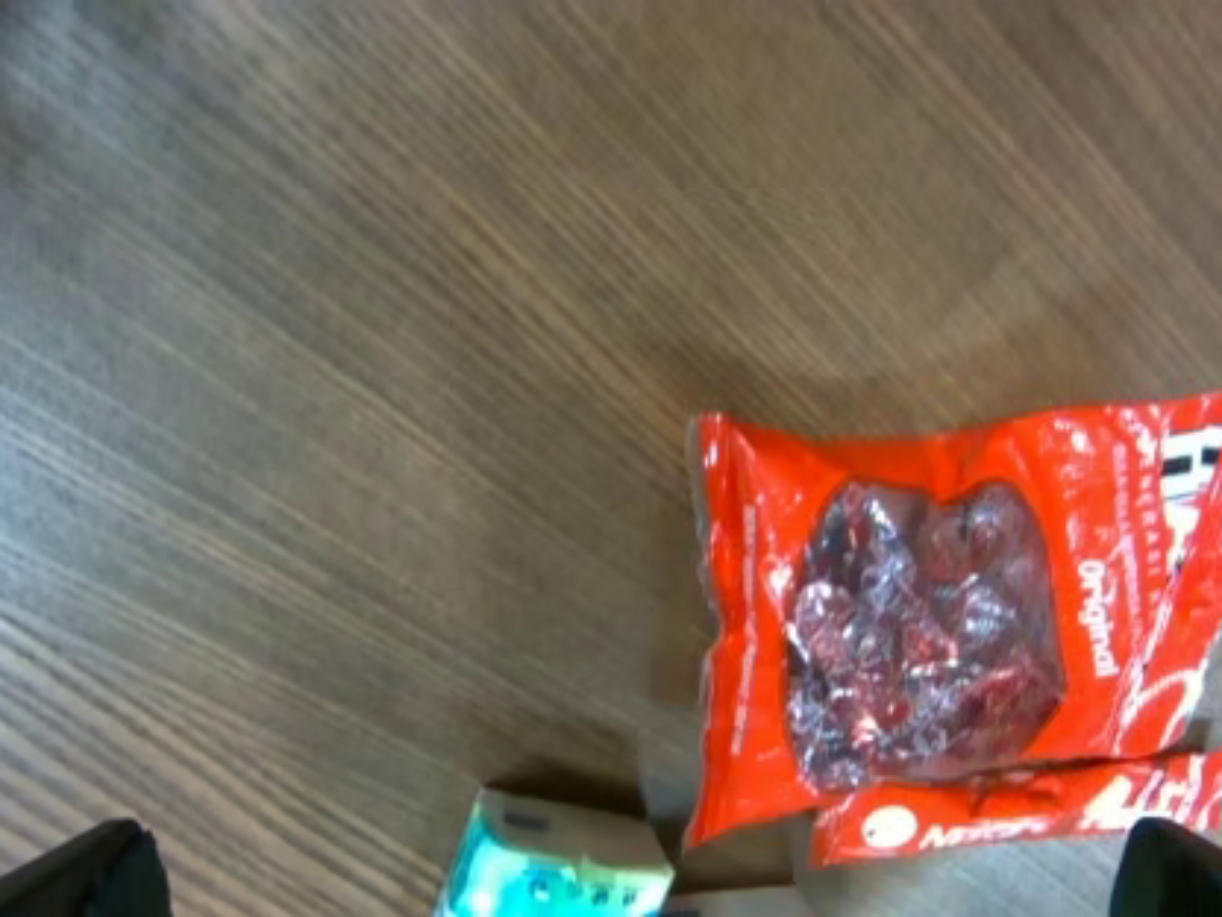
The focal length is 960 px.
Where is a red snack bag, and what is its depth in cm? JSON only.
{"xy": [973, 583], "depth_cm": 22.7}
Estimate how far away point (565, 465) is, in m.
0.23
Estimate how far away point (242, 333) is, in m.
0.20
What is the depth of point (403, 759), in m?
0.24
